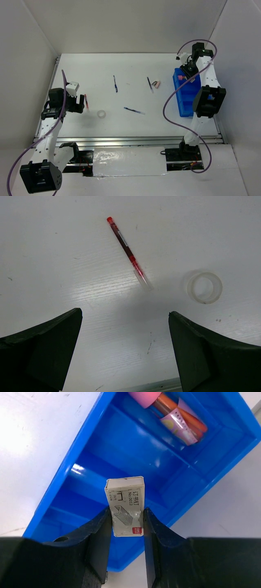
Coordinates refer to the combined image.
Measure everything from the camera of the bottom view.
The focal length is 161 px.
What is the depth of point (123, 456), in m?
0.273
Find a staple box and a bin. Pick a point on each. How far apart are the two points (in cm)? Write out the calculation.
Staple box: pixel (125, 506), depth ~ 13.1 cm
Bin: pixel (122, 445), depth ~ 26.0 cm
Offset across the image ~ 8.6 cm
Depth offset = 26.0 - 13.1 = 12.9 cm
Straight-line distance = sqrt(offset across the image**2 + depth offset**2) = sqrt(8.6**2 + 12.9**2) = 15.5 cm
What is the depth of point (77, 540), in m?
0.070
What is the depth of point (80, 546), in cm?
6.1
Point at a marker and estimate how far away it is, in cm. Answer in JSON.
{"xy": [179, 421], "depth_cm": 21.3}
